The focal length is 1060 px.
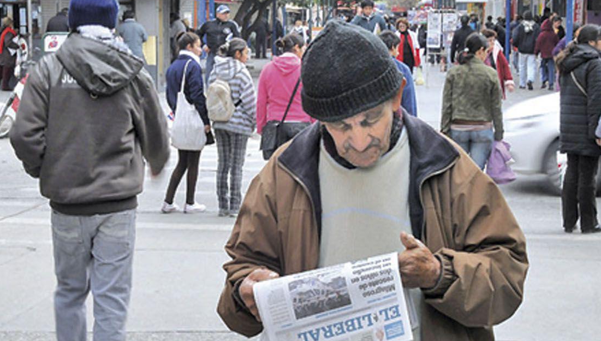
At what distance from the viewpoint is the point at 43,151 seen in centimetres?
464

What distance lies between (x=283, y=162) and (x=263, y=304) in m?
0.42

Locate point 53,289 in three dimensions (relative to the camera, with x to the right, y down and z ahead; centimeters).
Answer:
(-172, 83, 733)

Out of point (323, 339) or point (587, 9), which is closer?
point (323, 339)

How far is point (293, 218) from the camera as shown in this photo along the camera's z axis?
2.75 m

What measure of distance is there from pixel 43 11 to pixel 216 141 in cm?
1607

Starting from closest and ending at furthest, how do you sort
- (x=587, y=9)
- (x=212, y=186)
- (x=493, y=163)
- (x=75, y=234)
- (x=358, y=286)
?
(x=358, y=286)
(x=75, y=234)
(x=493, y=163)
(x=212, y=186)
(x=587, y=9)

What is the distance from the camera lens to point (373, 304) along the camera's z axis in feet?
8.43

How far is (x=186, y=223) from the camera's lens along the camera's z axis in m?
9.90

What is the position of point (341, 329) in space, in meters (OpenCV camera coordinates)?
(0.10, 0.39, 2.58)

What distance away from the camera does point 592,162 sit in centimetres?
940

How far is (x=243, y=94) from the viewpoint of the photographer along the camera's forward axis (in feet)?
32.5

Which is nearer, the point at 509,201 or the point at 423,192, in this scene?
the point at 423,192

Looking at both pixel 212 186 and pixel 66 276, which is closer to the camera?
pixel 66 276

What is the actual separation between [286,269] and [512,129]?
9.36 m

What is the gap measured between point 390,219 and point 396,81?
0.35 m

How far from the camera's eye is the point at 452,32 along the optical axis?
113 ft

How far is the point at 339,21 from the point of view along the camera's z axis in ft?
9.18

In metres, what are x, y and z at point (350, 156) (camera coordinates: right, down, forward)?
(0.13, -0.04, 2.67)

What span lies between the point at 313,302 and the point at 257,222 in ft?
1.11

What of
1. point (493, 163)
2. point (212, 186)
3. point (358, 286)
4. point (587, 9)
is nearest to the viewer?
point (358, 286)

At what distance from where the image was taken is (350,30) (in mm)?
2667

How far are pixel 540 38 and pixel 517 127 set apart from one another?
43.3ft
